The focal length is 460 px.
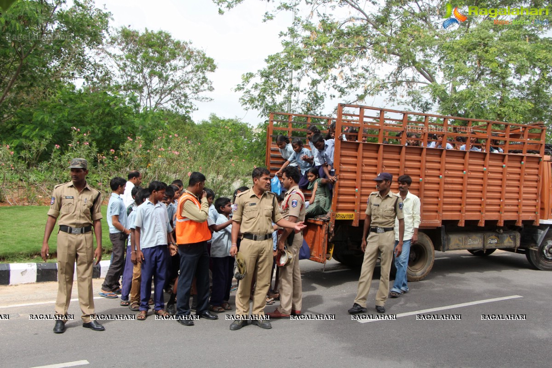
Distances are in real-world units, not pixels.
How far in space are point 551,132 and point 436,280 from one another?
9.59 metres

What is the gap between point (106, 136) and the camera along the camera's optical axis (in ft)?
41.8

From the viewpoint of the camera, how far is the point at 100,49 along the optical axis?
2292cm

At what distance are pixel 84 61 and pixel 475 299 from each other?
49.6 feet

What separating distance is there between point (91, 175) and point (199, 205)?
7172 mm

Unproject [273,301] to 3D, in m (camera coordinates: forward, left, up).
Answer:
(5.89, 0.04, -1.52)

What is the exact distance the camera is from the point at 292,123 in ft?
28.0

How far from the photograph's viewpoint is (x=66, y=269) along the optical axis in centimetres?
458

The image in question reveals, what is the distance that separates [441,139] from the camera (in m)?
7.25

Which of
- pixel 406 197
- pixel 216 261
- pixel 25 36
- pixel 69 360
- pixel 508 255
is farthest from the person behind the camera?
pixel 25 36

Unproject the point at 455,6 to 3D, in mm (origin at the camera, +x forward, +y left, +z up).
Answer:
(14352, -5654, 5596)

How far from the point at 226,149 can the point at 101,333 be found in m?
7.83

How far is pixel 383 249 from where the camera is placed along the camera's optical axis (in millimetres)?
5496

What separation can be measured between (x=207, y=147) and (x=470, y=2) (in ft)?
30.9

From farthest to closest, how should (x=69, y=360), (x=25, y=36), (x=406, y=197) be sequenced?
(x=25, y=36) > (x=406, y=197) > (x=69, y=360)

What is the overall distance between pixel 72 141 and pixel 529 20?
41.5 feet

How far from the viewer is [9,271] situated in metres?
6.29

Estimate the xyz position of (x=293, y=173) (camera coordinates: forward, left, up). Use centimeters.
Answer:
(544, -21, 13)

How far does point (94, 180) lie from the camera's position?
10.9m

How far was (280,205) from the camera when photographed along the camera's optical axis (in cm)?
591

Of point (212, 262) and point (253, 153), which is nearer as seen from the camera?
point (212, 262)

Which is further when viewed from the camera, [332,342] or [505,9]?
[505,9]
